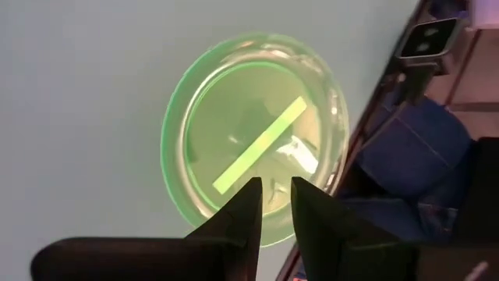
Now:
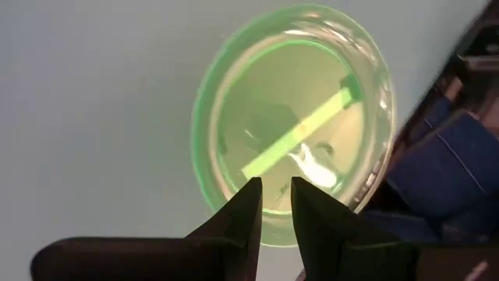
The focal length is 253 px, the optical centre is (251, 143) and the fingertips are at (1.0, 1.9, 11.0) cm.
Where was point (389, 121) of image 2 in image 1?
[341, 125]
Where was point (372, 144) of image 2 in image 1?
[329, 147]
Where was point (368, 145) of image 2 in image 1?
[326, 148]
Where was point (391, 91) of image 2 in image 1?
[340, 96]
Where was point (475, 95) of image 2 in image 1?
[414, 89]
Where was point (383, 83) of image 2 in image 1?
[331, 91]
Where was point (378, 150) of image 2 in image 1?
[335, 153]
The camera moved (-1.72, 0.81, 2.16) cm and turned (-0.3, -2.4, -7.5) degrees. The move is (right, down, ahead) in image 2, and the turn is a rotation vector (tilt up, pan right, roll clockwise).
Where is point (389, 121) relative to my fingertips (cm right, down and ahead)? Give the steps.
Match in image 1: (341, 125)
Lens distortion: small
With the camera's turn undone = (341, 125) rotated by (0.3, 2.4, 7.5) degrees = (355, 136)
Parallax in x = 355 − 389 = -34 px
Pixels from centre = 355 − 251 = 104 px
Depth = (focal length × move right − pixels from centre × move ahead) ÷ parallax = (253 × (-1.72) − 104 × 2.16) ÷ (-34) = (-435.16 − 224.64) ÷ (-34) = -659.8 ÷ (-34) = 19.4 cm
Right of the camera = (x − centre x) × depth ÷ focal length = (389 − 251) × 19.4 ÷ 253 = 10.6 cm
Down from the camera = (y − centre y) × depth ÷ focal length = (121 − 143) × 19.4 ÷ 253 = -1.7 cm
From the fingertips = (right, down, depth) − fingertips = (10.6, -1.7, 19.4) − (1.0, 1.9, 11.0) = (9.6, -3.6, 8.4) cm
Between the fingers? no
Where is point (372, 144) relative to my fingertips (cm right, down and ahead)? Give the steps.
Match in image 1: (329, 147)
Lens distortion: small
With the camera's turn undone = (329, 147) rotated by (0.3, 2.4, 7.5) degrees = (340, 157)
Parallax in x = 340 − 372 = -32 px
Pixels from centre = 340 − 251 = 89 px
Depth = (focal length × move right − pixels from centre × move ahead) ÷ parallax = (253 × (-1.72) − 89 × 2.16) ÷ (-32) = (-435.16 − 192.24) ÷ (-32) = -627.4 ÷ (-32) = 19.6 cm
Right of the camera = (x − centre x) × depth ÷ focal length = (372 − 251) × 19.6 ÷ 253 = 9.4 cm
Down from the camera = (y − centre y) × depth ÷ focal length = (144 − 143) × 19.6 ÷ 253 = 0.1 cm
From the fingertips = (right, down, depth) − fingertips = (9.4, 0.1, 19.6) − (1.0, 1.9, 11.0) = (8.4, -1.8, 8.6) cm
Between the fingers? no
